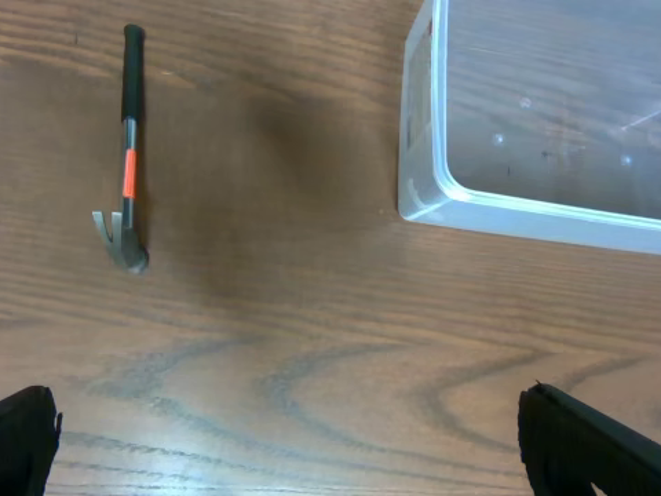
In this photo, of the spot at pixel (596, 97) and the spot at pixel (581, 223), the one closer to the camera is the spot at pixel (581, 223).
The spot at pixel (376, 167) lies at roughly 35.4cm from the camera.
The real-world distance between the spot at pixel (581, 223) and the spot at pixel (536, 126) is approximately 13.9cm.
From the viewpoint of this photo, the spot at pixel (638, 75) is 42.6cm away.
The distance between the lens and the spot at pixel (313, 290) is 32.4cm.
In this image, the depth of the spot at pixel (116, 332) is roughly 28.9cm.
